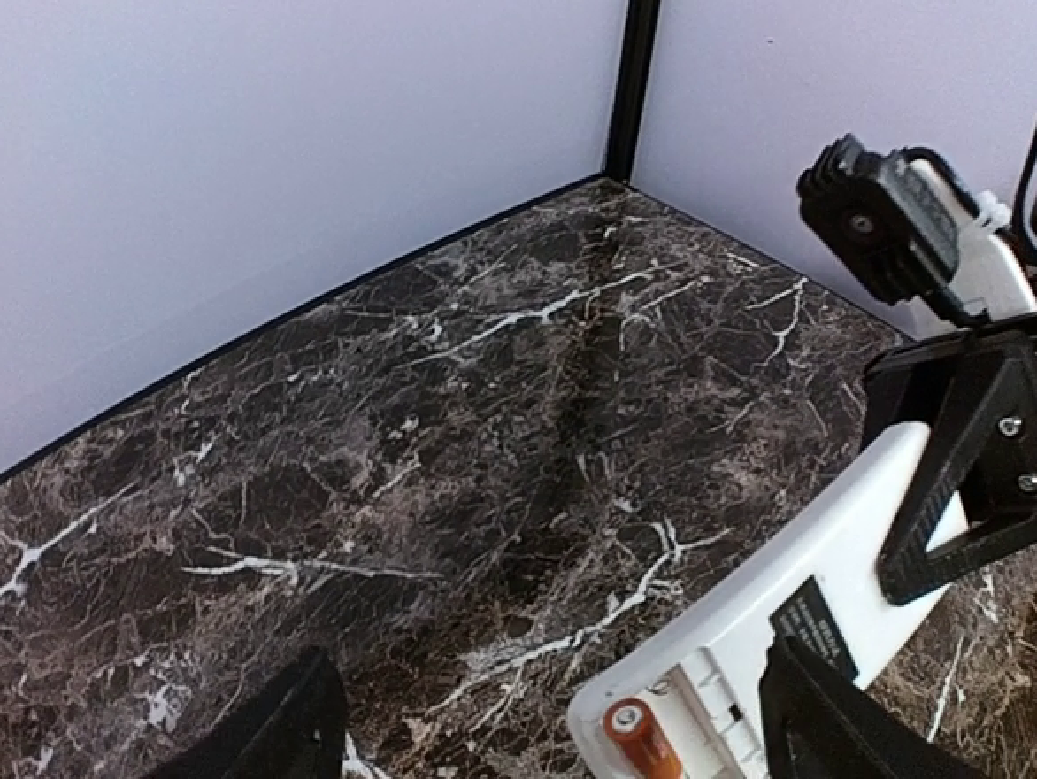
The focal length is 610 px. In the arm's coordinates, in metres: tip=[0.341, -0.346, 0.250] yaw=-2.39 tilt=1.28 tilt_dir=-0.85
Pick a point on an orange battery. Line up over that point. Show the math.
Orange battery: at (632, 726)
Where the gripper would land: below the picture
Offset right in the picture ≈ 0.018 m
Offset up in the picture ≈ -0.002 m
Picture right, in the arm's axes = (cos(yaw), sin(yaw)) = (cos(-2.39), sin(-2.39)) = (-0.731, -0.683)
Picture up, in the arm's axes = (-sin(yaw), cos(yaw)) = (0.683, -0.731)
Move = offset right × picture right + offset up × picture up = 0.018 × (-0.731, -0.683) + (-0.002) × (0.683, -0.731) = (-0.015, -0.011) m
Target = tip + move = (0.341, -0.346) + (-0.015, -0.011) = (0.326, -0.357) m
Length of the move = √((-0.015)² + (-0.011)²) = 0.019 m
Lined up to begin with (within 0.02 m)? 0.019 < 0.02, so yes
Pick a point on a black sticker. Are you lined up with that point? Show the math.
Black sticker: at (806, 618)
Where the gripper would land: below the picture
Offset right in the picture ≈ 0.064 m
Offset up in the picture ≈ 0.021 m
Picture right, in the arm's axes = (cos(yaw), sin(yaw)) = (cos(-2.39), sin(-2.39)) = (-0.731, -0.683)
Picture up, in the arm's axes = (-sin(yaw), cos(yaw)) = (0.683, -0.731)
Move = offset right × picture right + offset up × picture up = 0.064 × (-0.731, -0.683) + 0.021 × (0.683, -0.731) = (-0.032, -0.059) m
Target = tip + move = (0.341, -0.346) + (-0.032, -0.059) = (0.309, -0.405) m
Length of the move = √((-0.032)² + (-0.059)²) = 0.067 m
Lined up (within 0.02 m)? 0.067 ≥ 0.02, so no
